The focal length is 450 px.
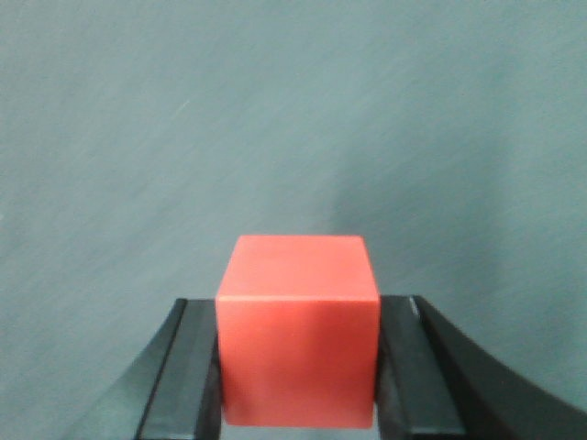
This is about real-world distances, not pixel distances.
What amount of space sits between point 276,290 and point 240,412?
0.099 feet

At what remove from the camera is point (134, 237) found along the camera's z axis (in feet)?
0.91

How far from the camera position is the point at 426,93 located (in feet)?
0.92

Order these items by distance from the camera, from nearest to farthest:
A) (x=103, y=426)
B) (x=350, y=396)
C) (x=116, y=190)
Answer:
1. (x=103, y=426)
2. (x=350, y=396)
3. (x=116, y=190)

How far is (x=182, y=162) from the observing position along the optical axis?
288mm

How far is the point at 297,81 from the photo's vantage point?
29.4 centimetres

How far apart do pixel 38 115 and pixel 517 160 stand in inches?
11.99

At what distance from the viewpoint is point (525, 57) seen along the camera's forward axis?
27.6 centimetres

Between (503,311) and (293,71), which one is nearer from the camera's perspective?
(503,311)

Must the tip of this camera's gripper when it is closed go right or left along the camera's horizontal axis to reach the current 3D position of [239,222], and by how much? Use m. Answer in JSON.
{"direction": "left", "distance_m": 0.032}

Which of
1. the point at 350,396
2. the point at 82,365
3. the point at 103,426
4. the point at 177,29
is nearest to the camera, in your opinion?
the point at 103,426

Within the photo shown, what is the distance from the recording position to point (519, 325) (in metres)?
0.23

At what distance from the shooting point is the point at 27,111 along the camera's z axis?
31.0cm

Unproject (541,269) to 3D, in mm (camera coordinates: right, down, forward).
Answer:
(130, 34, 240)

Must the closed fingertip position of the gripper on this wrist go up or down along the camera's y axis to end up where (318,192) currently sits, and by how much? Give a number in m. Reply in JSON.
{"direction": "up", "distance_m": 0.037}

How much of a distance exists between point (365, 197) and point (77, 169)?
18.5 cm

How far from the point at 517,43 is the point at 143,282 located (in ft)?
0.88

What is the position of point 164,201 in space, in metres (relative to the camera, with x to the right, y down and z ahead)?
(-0.080, -0.002, 0.282)

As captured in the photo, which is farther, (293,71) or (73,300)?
(293,71)

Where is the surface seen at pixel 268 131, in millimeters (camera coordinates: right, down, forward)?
(-16, -46, 287)

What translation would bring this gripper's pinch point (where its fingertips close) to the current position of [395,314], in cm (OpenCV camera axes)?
(2.4, -0.4, -1.4)

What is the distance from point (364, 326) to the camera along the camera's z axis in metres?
0.09

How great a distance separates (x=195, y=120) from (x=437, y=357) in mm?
241

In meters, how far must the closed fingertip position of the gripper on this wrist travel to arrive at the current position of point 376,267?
0.14

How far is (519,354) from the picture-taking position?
0.754 ft

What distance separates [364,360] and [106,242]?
22.5 cm

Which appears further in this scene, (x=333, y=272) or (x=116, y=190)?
(x=116, y=190)
